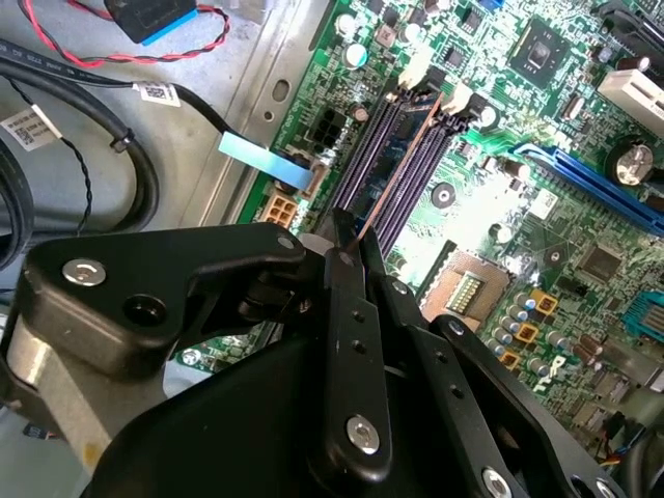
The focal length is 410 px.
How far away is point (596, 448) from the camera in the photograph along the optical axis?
0.800 ft

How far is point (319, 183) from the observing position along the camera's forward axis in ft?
0.553

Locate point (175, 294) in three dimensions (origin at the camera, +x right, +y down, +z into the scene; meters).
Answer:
(-0.028, 0.008, 0.073)

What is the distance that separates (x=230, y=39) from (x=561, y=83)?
14.7cm

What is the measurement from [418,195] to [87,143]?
0.141m

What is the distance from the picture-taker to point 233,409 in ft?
0.218

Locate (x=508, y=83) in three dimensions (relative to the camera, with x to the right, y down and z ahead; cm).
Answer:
(7.8, -7.3, 17.9)

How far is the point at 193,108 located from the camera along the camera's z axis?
17.2 cm

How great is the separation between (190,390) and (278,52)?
0.144 m

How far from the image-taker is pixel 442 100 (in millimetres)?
162

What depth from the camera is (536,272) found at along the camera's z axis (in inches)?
8.49

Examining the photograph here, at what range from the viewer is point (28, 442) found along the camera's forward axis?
17.1 centimetres

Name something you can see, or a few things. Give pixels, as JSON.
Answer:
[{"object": "blue-tipped flat cable", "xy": [265, 160]}]

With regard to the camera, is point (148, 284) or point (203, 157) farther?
point (203, 157)

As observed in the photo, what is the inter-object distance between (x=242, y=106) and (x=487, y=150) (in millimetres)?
111

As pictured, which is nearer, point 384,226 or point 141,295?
point 141,295

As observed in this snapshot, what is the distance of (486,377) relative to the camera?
9.8cm

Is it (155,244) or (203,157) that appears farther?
(203,157)
